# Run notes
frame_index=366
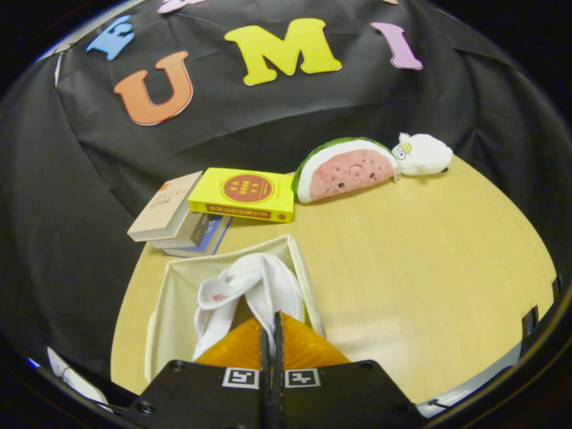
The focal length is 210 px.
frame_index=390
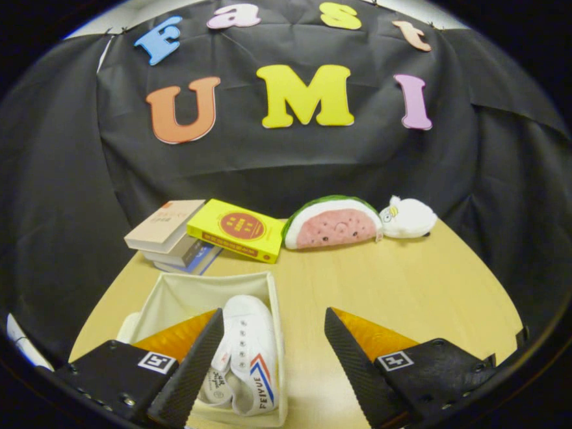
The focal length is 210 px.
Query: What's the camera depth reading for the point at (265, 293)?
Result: ~30 centimeters
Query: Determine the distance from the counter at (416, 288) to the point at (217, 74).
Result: ~104 centimeters
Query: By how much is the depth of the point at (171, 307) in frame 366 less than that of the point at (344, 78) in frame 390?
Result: 39 centimeters
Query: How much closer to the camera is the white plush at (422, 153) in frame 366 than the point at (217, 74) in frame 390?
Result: 12 centimeters
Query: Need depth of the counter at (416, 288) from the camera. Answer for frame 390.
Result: ~41 centimeters
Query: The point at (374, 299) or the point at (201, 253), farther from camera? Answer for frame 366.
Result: The point at (201, 253)
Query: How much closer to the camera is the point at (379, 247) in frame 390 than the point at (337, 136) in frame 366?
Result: 14 centimeters
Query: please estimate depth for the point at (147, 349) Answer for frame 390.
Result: ~7 centimeters
